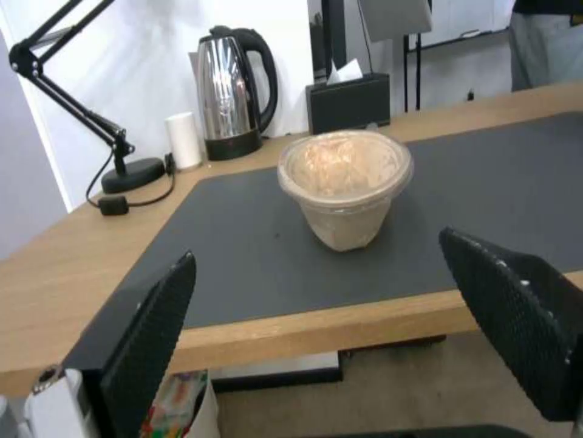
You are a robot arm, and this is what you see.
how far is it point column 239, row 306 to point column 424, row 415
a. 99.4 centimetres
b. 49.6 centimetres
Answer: a. 99.4 centimetres
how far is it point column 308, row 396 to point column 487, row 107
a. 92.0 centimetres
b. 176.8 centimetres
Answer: a. 92.0 centimetres
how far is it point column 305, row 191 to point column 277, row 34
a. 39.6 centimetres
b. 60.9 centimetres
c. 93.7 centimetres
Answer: b. 60.9 centimetres
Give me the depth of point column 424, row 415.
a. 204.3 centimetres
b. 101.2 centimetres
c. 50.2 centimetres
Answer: b. 101.2 centimetres
